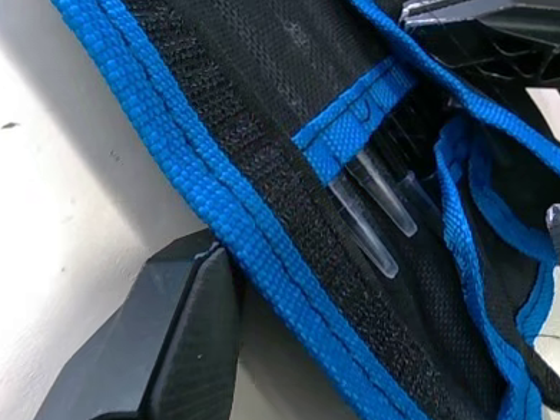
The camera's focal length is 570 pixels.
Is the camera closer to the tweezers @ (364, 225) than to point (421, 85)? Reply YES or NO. YES
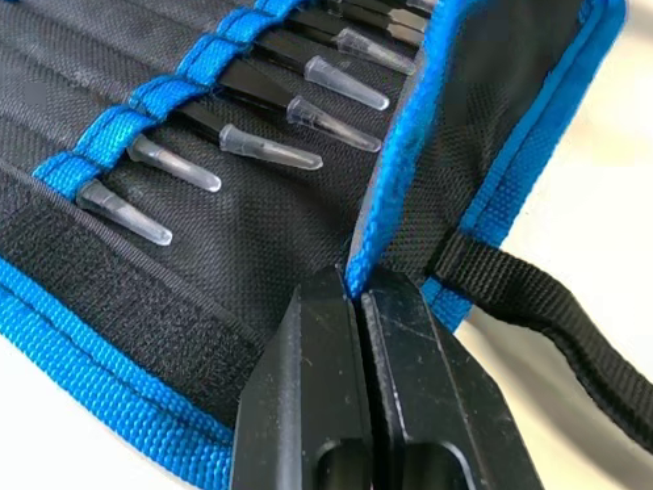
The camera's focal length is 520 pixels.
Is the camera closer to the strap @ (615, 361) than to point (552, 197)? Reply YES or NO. YES
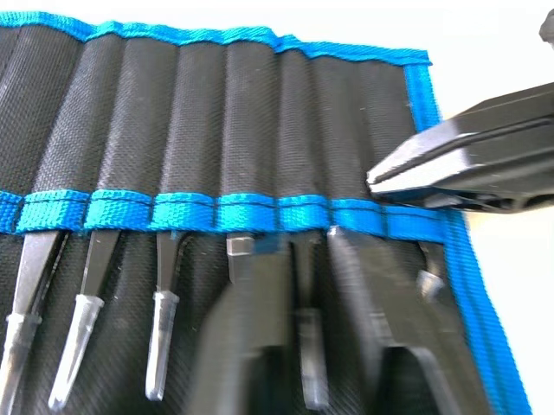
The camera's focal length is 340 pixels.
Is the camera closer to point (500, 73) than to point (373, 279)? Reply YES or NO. NO
